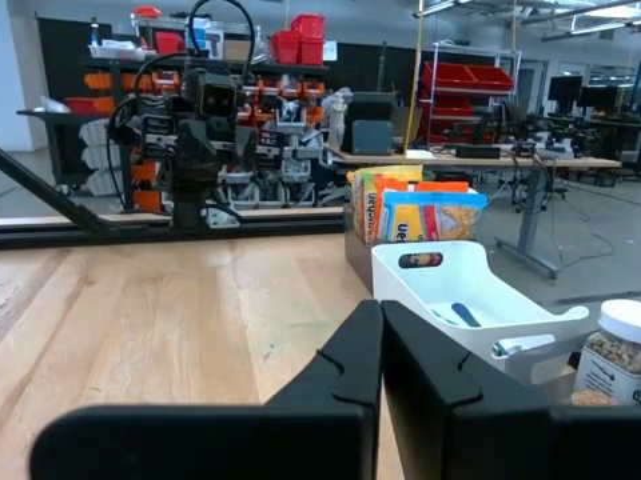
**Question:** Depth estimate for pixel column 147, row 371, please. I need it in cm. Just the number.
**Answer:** 39.4

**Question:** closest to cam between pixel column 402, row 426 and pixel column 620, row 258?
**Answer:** pixel column 402, row 426

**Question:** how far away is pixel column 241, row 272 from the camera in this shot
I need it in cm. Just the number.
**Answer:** 61.4

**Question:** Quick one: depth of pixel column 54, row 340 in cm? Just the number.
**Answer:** 43.8

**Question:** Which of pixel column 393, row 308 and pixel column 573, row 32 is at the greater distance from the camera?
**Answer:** pixel column 573, row 32

